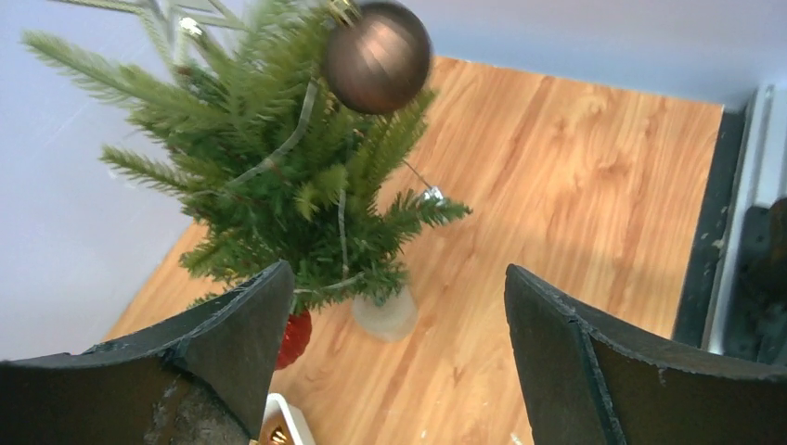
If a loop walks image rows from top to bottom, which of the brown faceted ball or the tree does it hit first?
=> The brown faceted ball
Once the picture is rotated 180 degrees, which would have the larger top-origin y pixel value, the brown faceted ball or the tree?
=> The brown faceted ball
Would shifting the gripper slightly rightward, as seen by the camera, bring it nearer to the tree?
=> No
